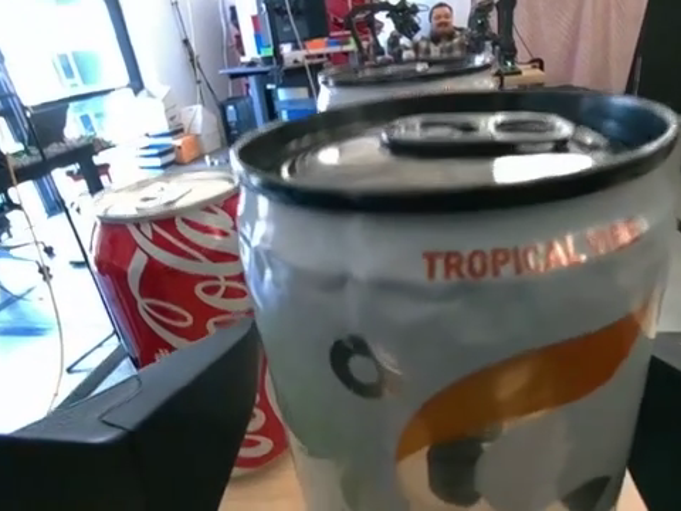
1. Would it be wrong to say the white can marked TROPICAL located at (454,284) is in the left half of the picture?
Yes
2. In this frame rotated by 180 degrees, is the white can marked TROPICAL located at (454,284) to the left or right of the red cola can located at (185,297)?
Left
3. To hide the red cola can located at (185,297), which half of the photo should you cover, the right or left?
Left
